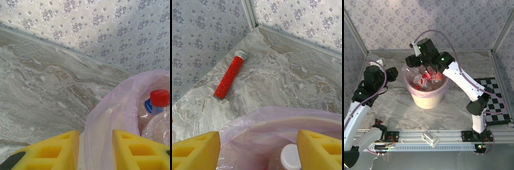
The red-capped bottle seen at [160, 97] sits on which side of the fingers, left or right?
right
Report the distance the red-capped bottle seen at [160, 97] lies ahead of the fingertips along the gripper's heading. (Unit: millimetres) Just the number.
105
